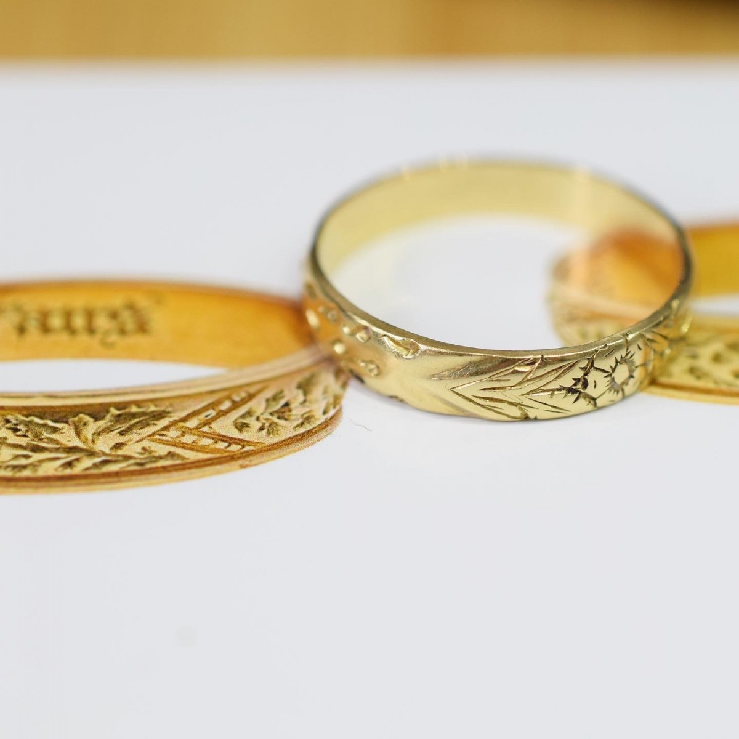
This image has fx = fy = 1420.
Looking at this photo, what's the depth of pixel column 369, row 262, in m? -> approximately 0.085m
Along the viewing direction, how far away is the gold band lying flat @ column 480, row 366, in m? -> approximately 0.070m
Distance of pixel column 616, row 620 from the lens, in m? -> approximately 0.065m
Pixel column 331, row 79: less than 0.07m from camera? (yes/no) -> no
